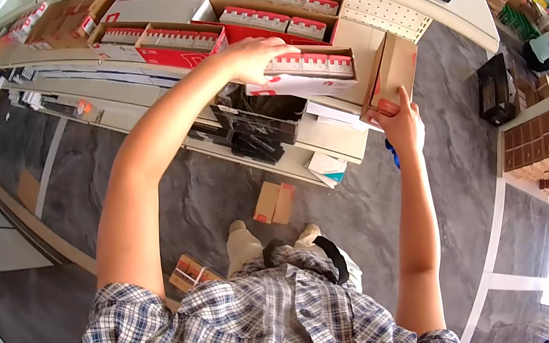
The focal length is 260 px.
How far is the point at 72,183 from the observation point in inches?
62.89

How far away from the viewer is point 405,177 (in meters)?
0.394

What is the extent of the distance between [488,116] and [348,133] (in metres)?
1.690

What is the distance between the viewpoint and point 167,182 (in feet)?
4.710

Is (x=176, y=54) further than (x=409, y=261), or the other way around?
(x=176, y=54)

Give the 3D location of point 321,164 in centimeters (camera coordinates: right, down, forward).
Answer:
(25.0, -4.0, 134.3)

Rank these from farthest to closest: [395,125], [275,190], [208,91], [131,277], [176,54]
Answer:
[275,190] > [176,54] > [395,125] > [208,91] > [131,277]

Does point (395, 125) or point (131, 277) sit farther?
point (395, 125)

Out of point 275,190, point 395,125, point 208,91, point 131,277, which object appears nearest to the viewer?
point 131,277

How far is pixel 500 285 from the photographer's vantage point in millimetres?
1403

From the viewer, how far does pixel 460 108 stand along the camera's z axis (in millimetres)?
1614

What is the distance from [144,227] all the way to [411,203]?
395mm

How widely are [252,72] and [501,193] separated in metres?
2.262

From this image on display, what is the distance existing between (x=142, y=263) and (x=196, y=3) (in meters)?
0.609

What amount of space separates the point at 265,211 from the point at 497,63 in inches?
87.31

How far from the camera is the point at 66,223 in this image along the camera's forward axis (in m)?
1.485

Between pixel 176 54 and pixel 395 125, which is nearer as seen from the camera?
pixel 395 125

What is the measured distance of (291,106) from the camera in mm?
938

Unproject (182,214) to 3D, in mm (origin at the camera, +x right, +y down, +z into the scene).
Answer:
(-557, 257, 1451)

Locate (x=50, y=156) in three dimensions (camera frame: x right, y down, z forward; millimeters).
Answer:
(-1934, -140, 1560)

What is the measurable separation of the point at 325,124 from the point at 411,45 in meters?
0.488

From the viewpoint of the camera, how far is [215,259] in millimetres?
1403

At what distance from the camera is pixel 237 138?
130.0cm
